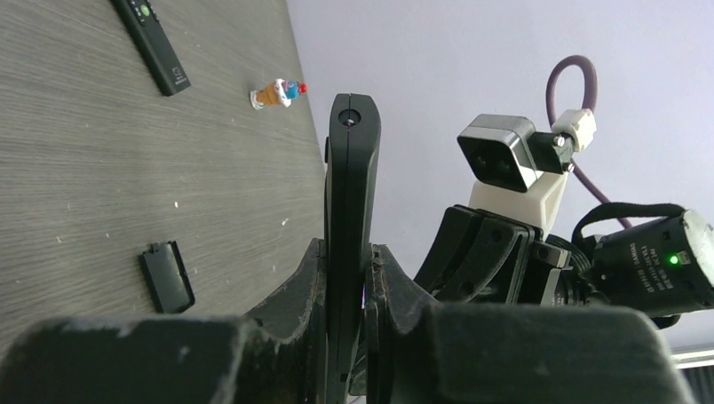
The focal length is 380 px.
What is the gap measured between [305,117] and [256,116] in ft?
0.820

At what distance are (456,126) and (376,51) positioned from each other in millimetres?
242

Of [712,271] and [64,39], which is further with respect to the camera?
[64,39]

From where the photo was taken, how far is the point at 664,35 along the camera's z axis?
73.8cm

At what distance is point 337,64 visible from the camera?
2.828 feet

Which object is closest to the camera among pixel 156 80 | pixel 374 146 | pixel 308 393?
pixel 308 393

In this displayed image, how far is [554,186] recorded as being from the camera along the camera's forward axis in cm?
21.9

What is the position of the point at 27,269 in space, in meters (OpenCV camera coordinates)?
(-0.180, 0.037, 0.209)

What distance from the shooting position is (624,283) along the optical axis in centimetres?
22.8

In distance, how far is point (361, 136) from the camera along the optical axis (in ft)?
0.316

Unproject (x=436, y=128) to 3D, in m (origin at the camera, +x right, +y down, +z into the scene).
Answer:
(0.172, -0.159, 0.827)

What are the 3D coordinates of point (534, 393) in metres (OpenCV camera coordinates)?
(0.014, 0.015, 0.030)

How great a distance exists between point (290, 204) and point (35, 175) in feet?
1.282

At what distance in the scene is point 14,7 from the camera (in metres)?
0.237

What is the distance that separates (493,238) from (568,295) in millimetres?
68

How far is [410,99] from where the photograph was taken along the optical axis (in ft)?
2.740

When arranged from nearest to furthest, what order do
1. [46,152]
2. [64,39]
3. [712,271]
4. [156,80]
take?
[712,271], [46,152], [64,39], [156,80]

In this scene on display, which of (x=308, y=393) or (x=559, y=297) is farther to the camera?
(x=559, y=297)

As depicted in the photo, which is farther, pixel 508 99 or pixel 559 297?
pixel 508 99

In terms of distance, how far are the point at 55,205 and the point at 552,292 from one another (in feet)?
0.980

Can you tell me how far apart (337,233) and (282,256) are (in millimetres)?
447

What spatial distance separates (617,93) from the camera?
759 millimetres

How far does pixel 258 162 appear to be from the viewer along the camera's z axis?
52.9cm
